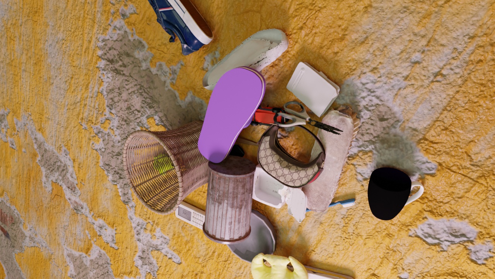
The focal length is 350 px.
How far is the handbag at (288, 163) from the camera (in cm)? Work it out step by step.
Edges: (257, 155), (325, 156)
Actual span across the line of sight: about 16.2 cm
Span in pixels = sqrt((325 - 257)^2 + (156 - 155)^2) = 68 px
Distance = focal length * actual span / span in pixels = 350 * 16.2 / 68 = 83.4 cm
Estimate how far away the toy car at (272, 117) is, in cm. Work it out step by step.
Edges: (252, 119), (289, 120)
Actual span across the line of sight: about 9.2 cm
Span in pixels = sqrt((289 - 252)^2 + (120 - 119)^2) = 37 px
Distance = focal length * actual span / span in pixels = 350 * 9.2 / 37 = 87.0 cm
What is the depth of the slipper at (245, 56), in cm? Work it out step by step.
Edges: (206, 88), (283, 32)
Actual span across the line of sight: about 23.4 cm
Span in pixels = sqrt((283 - 206)^2 + (88 - 32)^2) = 95 px
Distance = focal length * actual span / span in pixels = 350 * 23.4 / 95 = 86.2 cm
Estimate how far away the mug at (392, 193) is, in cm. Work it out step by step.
Edges: (367, 192), (423, 192)
Actual span across the line of sight: about 12.4 cm
Span in pixels = 423 - 367 = 56 px
Distance = focal length * actual span / span in pixels = 350 * 12.4 / 56 = 77.5 cm
